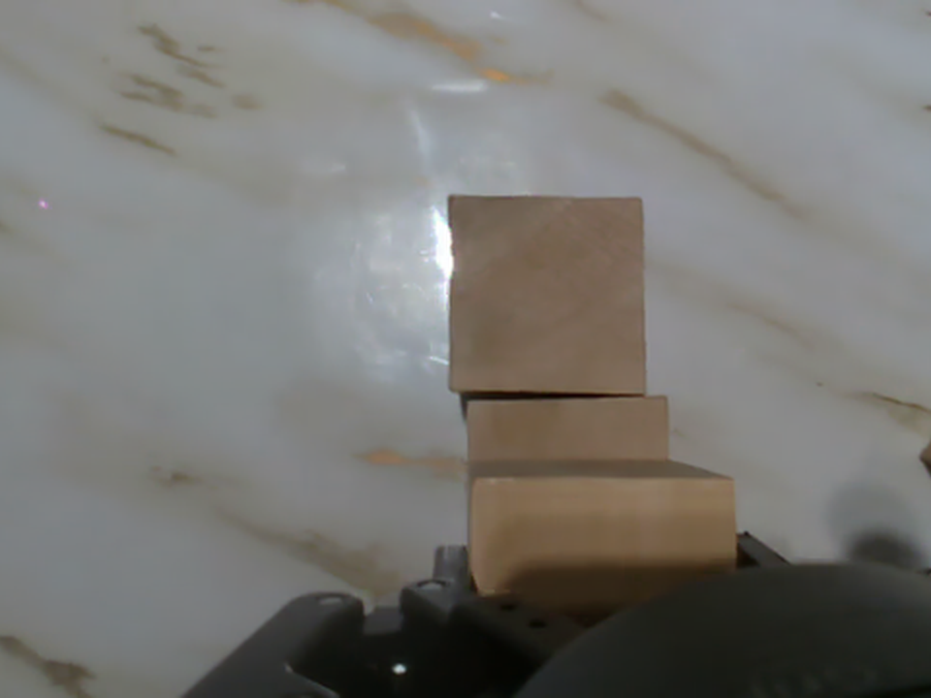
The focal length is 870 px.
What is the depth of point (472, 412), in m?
0.257
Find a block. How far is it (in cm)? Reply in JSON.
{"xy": [545, 282], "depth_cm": 25.7}
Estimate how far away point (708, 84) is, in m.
0.318
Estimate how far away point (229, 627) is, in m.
0.315
